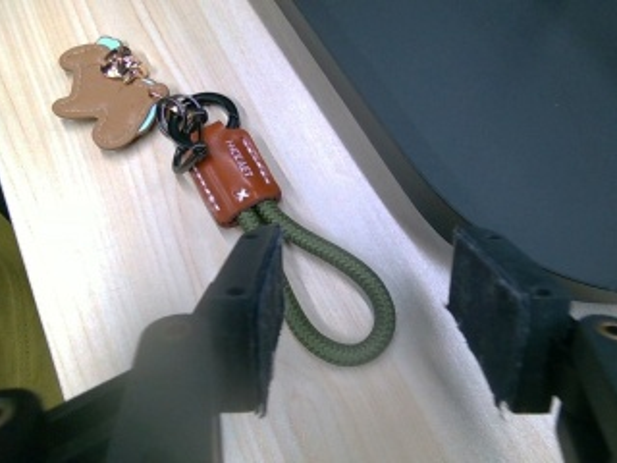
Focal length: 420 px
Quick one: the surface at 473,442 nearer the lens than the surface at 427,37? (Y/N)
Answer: Y
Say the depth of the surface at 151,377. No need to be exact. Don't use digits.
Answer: Six centimetres
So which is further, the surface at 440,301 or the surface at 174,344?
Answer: The surface at 440,301
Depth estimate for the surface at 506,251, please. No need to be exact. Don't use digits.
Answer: Eight centimetres
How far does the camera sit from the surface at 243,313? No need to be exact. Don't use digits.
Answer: Seven centimetres
